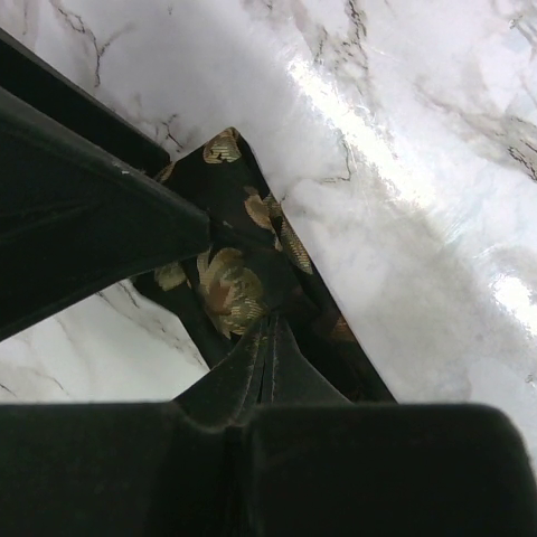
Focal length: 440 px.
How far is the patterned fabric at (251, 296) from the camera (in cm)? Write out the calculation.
Real span ≈ 5.1 cm
Endpoints: (189, 333), (312, 262)
Span in the image = √((312 - 189)² + (333 - 262)²) = 142 px
Distance from the camera = focal length · real span / span in the image = 440 · 5.1 / 142 = 15.8 cm
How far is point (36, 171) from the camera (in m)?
0.092
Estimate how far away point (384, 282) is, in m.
0.150
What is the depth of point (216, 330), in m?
0.155
